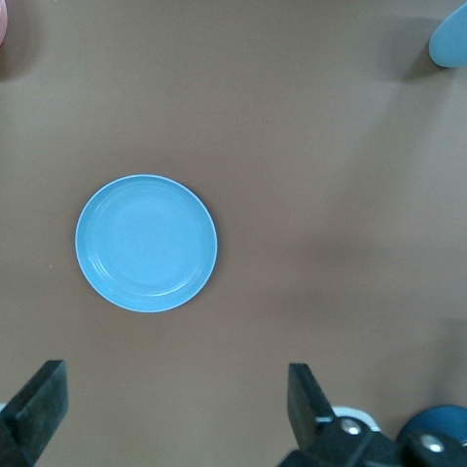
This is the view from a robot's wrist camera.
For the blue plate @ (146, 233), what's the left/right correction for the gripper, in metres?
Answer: Roughly 0.071 metres left.
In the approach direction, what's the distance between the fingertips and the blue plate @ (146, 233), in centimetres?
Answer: 38.5 centimetres more.
